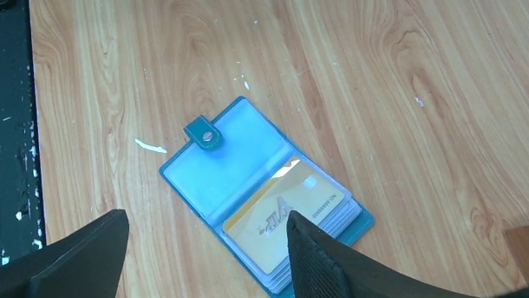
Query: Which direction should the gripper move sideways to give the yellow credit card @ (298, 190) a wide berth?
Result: left
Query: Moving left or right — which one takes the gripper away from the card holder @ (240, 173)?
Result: left
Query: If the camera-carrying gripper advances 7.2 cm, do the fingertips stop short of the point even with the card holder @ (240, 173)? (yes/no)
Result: yes
